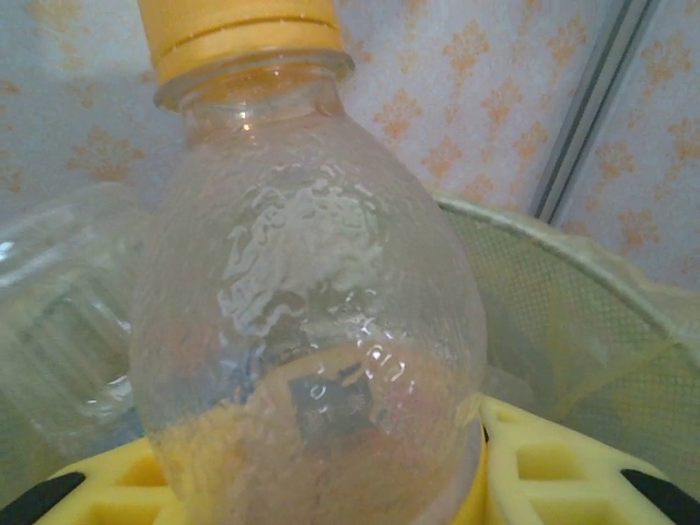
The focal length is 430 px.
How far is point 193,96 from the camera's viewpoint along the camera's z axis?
0.076 meters

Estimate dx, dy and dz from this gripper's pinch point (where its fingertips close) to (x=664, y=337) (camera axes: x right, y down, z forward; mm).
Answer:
(122, -6, 71)

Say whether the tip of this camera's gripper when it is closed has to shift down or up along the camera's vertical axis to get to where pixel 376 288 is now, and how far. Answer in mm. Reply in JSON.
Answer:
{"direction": "up", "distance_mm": 31}

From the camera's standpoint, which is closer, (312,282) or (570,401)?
(312,282)

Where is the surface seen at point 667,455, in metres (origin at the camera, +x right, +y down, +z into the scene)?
(0.122, 0.073, 0.161)

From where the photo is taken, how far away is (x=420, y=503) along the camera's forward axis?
6.4 cm

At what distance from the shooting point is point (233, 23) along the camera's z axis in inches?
2.74

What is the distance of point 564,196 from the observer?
625 millimetres

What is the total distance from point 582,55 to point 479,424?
1.912 ft

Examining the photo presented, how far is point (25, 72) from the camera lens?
0.300 metres

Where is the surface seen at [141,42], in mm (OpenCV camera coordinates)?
(-151, -165, 318)

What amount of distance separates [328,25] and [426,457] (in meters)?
0.076

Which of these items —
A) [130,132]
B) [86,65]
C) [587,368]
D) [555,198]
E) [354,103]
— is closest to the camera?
[587,368]

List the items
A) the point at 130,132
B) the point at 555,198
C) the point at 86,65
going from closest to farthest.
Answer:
1. the point at 86,65
2. the point at 130,132
3. the point at 555,198

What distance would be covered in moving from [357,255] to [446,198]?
17.1cm

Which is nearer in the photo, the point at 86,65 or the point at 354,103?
the point at 86,65

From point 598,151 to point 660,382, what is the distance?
1.639 ft

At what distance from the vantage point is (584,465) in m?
0.063

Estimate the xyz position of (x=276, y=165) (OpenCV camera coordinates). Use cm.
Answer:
(-1.2, -1.7, 7.3)

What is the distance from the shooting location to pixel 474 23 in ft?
1.402

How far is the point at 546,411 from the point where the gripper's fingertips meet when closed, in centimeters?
17.1

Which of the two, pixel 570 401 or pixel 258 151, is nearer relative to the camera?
pixel 258 151

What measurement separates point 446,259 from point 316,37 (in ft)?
0.151

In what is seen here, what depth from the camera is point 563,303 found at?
0.207 m

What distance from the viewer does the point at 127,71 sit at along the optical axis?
12.84 inches

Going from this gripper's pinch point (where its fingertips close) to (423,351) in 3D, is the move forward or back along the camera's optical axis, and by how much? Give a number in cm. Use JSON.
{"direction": "back", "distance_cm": 2.3}
